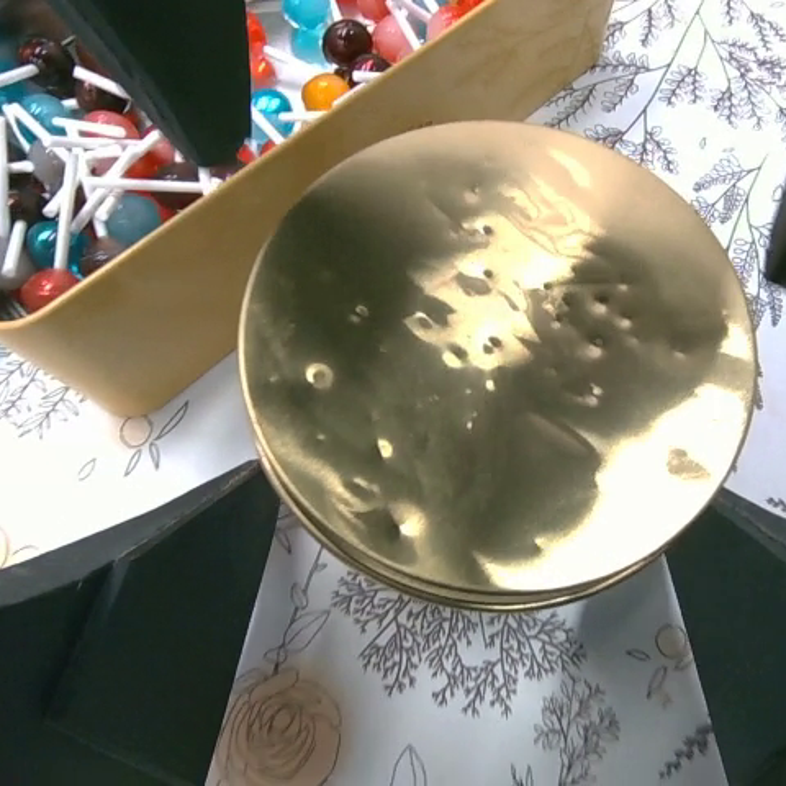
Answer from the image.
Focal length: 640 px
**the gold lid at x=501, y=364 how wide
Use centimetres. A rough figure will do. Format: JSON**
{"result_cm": 8}

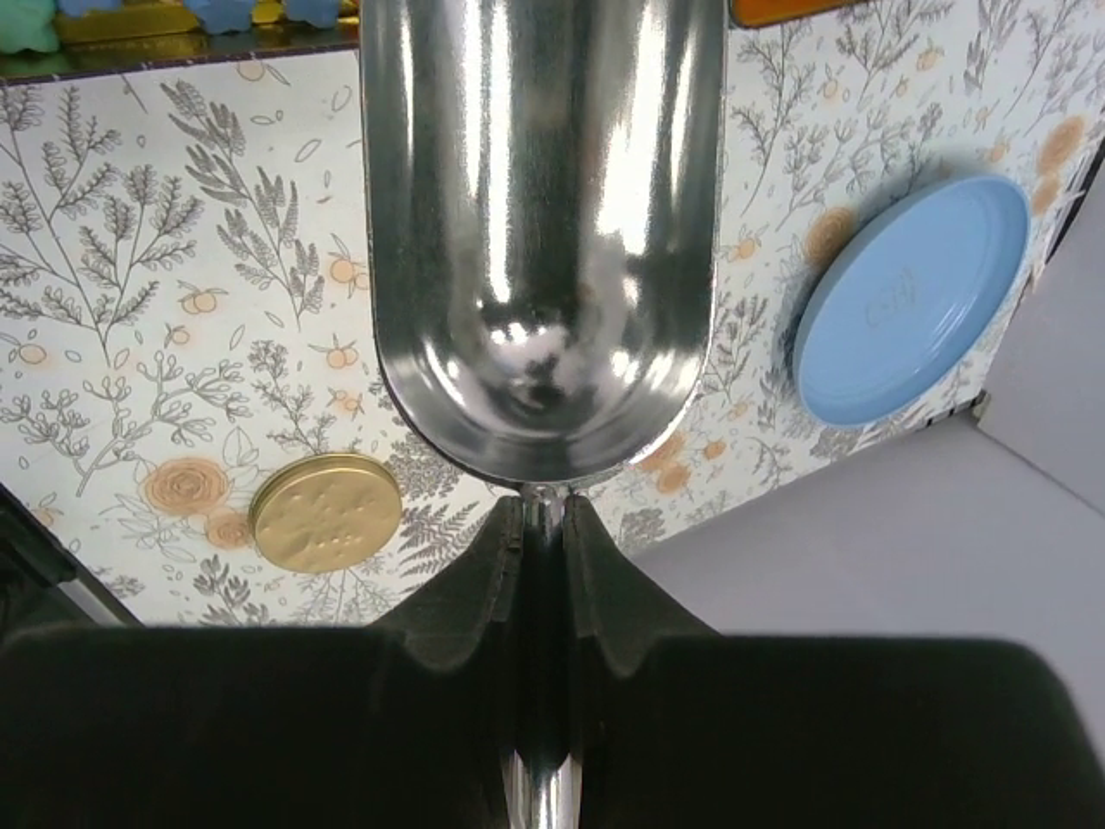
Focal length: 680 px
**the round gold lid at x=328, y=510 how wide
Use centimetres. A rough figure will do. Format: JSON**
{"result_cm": 8}

